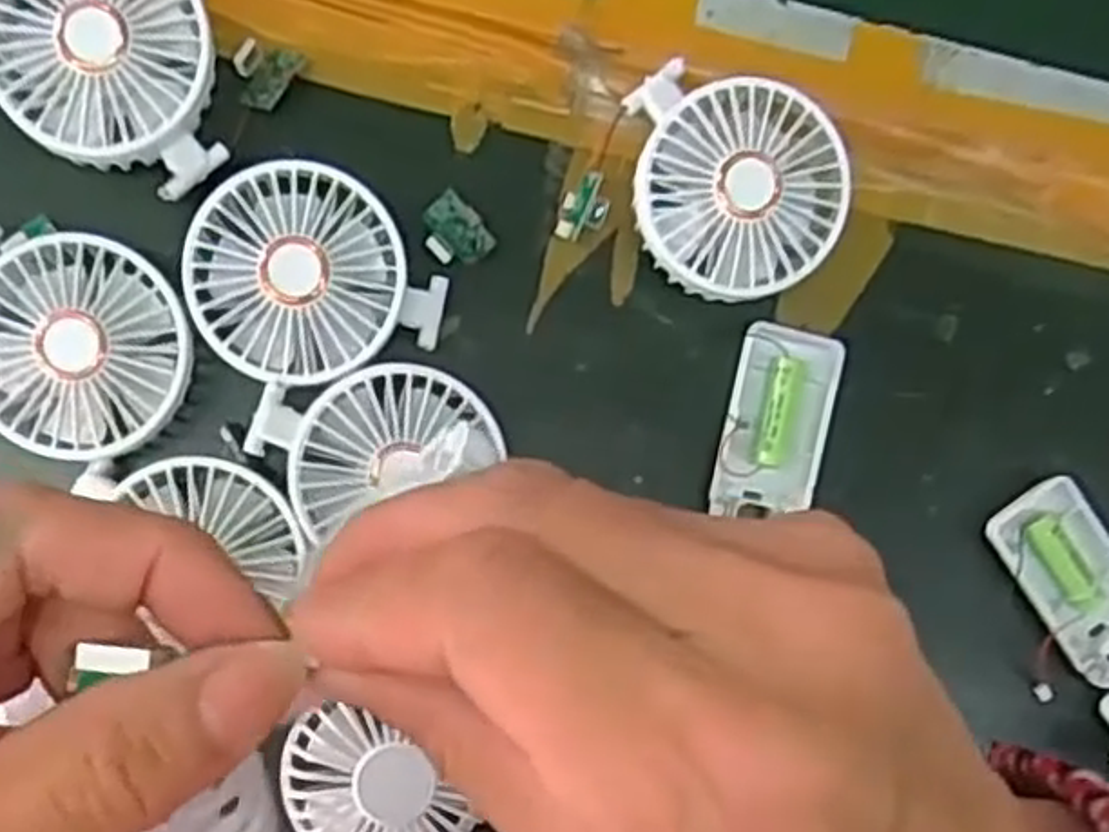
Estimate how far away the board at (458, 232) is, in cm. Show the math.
Opposite edges: (429, 204), (482, 261)
Physical size ≈ 3.4 cm
Apparent size = √((482 - 429)² + (261 - 204)²) = 78 px
Focal length ≈ 1160 px
Distance = focal length · physical size / apparent size = 1160 · 3.4 / 78 = 50.6 cm
